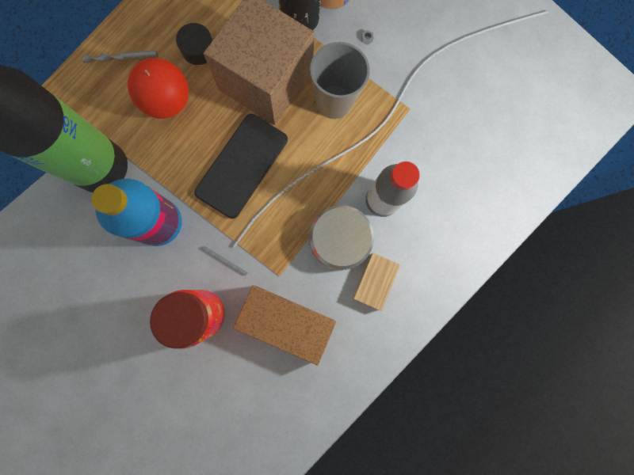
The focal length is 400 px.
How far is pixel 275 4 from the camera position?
59.4 cm

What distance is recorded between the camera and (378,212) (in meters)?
0.54

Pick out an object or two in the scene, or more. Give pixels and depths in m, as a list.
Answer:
- phone [241,166]: 0.549 m
- bottle [136,212]: 0.429 m
- box [284,324]: 0.497 m

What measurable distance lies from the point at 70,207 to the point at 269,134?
29.0 cm

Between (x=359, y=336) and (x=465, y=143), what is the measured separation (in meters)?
0.32

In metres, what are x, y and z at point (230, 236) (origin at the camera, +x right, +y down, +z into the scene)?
(-0.119, -0.002, 0.545)

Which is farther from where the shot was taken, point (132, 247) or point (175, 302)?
point (132, 247)

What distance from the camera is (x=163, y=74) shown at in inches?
19.69

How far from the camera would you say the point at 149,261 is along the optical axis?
0.54 meters

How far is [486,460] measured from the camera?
494 millimetres

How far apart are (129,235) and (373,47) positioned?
0.43m

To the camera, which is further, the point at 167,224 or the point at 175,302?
the point at 167,224

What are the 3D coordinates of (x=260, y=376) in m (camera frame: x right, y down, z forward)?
(-0.075, 0.184, 0.524)

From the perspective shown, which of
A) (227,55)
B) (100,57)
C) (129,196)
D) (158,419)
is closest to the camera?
(129,196)

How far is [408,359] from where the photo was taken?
1.755 feet

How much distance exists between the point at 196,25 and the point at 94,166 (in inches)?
9.72

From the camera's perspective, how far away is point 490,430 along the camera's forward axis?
0.53m

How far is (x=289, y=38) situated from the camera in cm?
48.8
